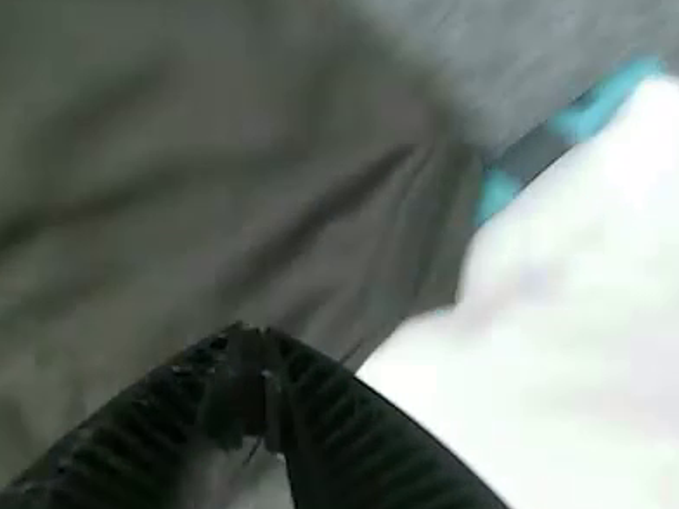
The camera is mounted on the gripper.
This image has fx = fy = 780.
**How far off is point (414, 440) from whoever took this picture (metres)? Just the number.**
0.107

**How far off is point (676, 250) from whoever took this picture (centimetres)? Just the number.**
19.6

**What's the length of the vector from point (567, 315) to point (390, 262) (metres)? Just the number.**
0.052

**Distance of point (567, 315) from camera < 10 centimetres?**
no

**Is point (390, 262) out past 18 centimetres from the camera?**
yes

